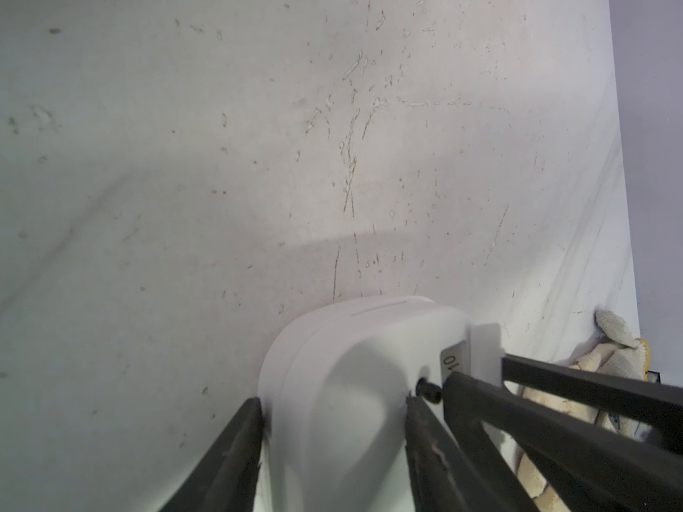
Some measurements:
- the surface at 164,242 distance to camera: 3.6 inches
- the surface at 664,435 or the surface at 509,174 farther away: the surface at 509,174
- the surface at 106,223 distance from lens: 3.3 inches
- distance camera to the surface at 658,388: 4.1 inches
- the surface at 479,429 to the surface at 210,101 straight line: 5.7 inches
